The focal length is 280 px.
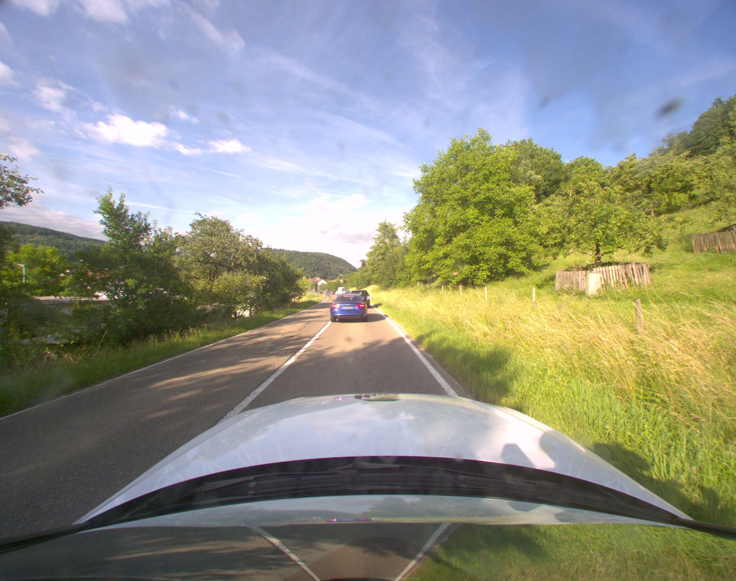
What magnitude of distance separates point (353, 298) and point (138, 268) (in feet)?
26.0

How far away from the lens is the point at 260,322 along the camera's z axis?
13.1 metres

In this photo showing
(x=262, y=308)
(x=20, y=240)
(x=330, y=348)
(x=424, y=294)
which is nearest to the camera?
(x=330, y=348)

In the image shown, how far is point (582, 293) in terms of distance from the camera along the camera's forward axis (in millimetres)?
10729

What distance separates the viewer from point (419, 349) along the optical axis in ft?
23.8

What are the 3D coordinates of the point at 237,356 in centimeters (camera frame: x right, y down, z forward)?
(-323, 160, 656)

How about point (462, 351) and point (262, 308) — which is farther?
point (262, 308)

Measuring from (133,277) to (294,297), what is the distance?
63.7 feet

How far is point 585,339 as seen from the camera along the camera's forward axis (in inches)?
183

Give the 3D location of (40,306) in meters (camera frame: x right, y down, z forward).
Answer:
(-10.01, 0.54, 8.27)

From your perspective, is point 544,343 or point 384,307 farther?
point 384,307

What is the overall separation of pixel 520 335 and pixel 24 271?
15054 mm

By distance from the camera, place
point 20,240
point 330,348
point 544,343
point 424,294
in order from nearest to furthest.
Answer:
point 544,343, point 330,348, point 20,240, point 424,294

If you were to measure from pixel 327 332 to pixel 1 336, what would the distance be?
845cm

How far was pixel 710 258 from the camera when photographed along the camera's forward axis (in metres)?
12.3

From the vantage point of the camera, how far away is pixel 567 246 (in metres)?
11.2

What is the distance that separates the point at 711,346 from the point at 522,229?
17.4 m

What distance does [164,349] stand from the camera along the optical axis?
707 centimetres

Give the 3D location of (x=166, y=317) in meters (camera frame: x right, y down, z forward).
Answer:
(-7.00, 0.95, 9.32)

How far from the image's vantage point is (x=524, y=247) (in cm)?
1831

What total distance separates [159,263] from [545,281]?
18730mm

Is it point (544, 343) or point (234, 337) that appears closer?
point (544, 343)

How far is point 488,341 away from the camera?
7.46 metres
